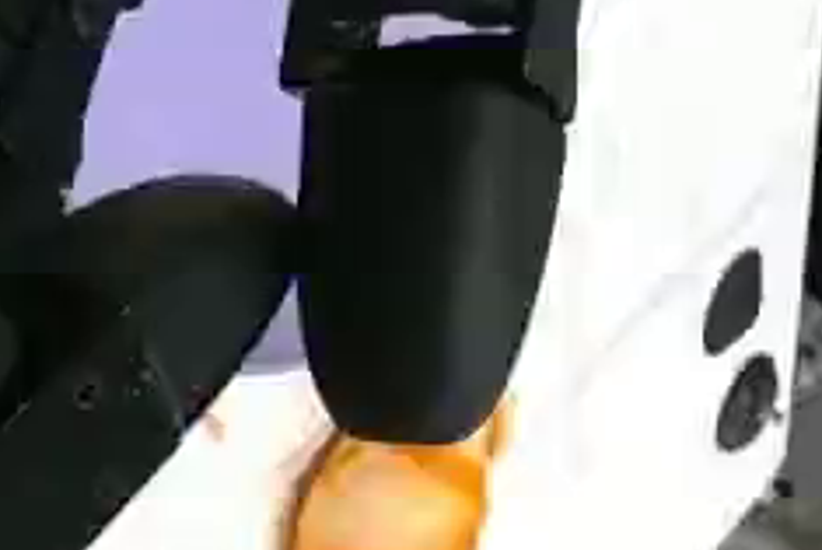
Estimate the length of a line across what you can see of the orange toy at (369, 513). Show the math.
True span ≈ 6.3 cm
Opposite edges: (293, 497), (477, 537)
Span in the image = √((477 - 293)² + (537 - 497)²) = 188 px
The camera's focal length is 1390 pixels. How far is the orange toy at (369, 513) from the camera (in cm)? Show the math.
Distance from the camera = focal length × true span / span in the image = 1390 × 6.3 / 188 = 46.6 cm
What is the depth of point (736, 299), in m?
0.686
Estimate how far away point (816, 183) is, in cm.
107.8
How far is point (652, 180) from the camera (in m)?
0.576
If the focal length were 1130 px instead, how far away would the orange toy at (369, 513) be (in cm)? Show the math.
Distance from the camera = focal length × true span / span in the image = 1130 × 6.3 / 188 = 37.9 cm
